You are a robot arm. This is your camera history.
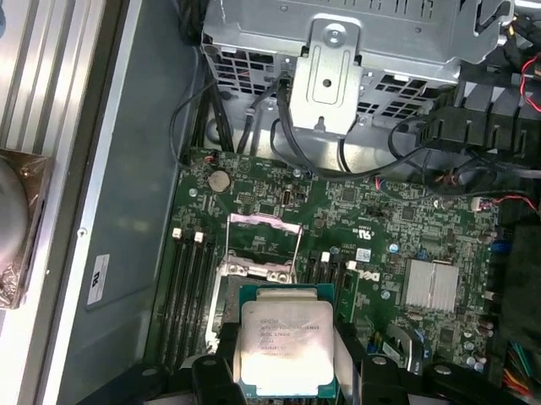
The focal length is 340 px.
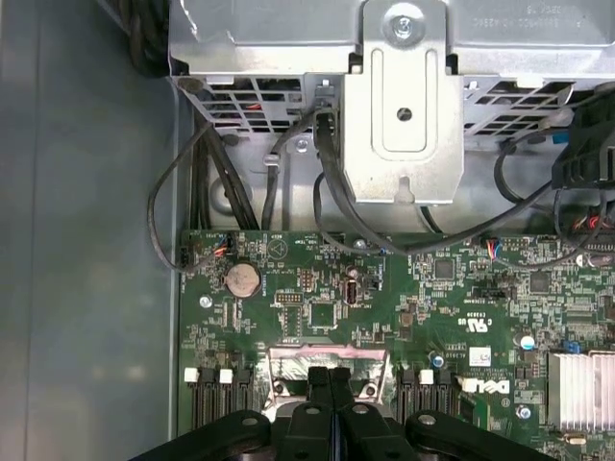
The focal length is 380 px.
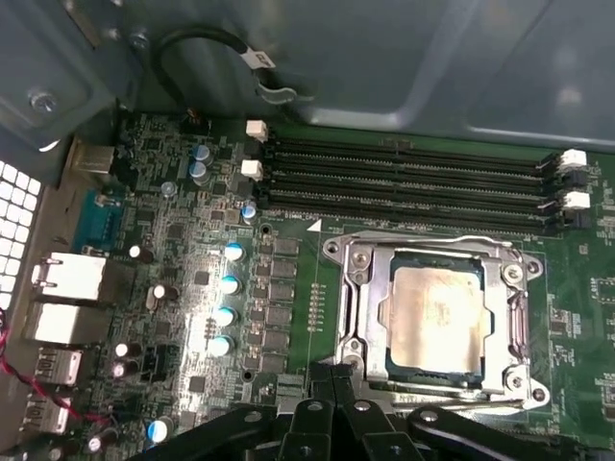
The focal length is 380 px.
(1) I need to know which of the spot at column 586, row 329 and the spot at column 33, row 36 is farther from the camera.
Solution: It's the spot at column 586, row 329.
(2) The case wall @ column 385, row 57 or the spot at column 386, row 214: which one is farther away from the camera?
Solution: It would be the spot at column 386, row 214.
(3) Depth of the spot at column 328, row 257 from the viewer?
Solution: About 177mm from the camera.
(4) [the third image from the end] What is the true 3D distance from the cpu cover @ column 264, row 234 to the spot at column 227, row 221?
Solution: About 36mm apart.
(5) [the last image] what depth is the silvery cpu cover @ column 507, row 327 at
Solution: 165mm.
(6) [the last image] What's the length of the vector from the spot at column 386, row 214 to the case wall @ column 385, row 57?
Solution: Around 68mm, point to point.
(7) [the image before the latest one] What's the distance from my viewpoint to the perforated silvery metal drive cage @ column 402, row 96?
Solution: It's 154mm away.
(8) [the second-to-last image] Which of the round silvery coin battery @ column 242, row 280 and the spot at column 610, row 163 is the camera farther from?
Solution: Farther: the round silvery coin battery @ column 242, row 280
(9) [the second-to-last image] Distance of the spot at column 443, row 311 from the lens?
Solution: Maybe 232mm.
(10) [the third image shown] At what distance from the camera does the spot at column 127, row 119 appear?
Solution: About 194mm from the camera.
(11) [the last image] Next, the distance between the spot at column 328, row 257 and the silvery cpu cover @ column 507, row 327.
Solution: ~84mm
